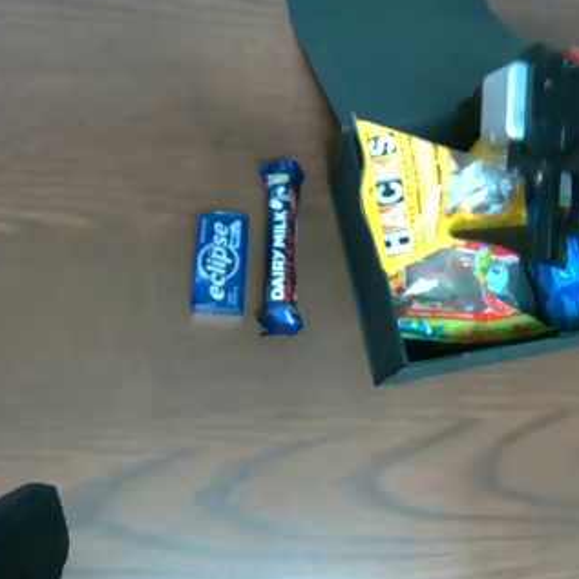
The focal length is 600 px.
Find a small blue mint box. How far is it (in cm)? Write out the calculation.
Location: (223, 227)
Opposite edges: (218, 313), (222, 212)
Size in pixels = √((222 - 218)² + (313 - 212)²) = 101 px
Physical size ≈ 8.0 cm
Depth = focal length × physical size / size in pixels = 600 × 8.0 / 101 = 47.5 cm
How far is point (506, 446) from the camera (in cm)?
47.1
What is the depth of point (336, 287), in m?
0.487
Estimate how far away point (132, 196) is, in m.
0.483
